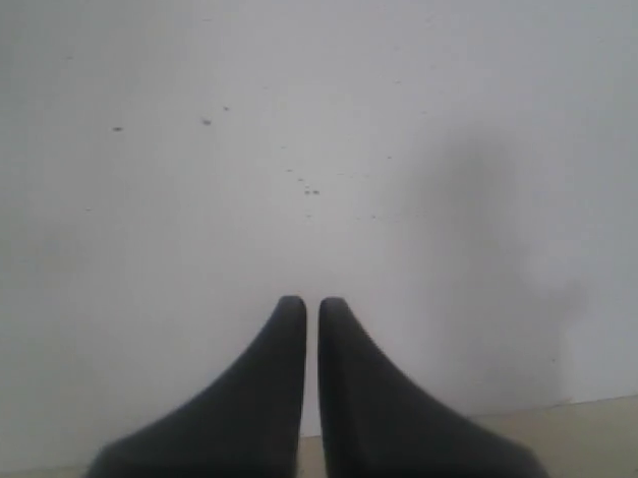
[INFO] pixel (594,440) distance from lens: 603 mm.
[INFO] pixel (22,327) depth estimate: 591 mm.
[INFO] pixel (451,192) vs pixel (625,373) farther: Pixel (625,373).
[INFO] pixel (70,240) depth estimate: 558 mm.
[INFO] sensor-to-pixel (241,243) distance: 572 mm.
[INFO] distance from camera to pixel (632,352): 645 mm.
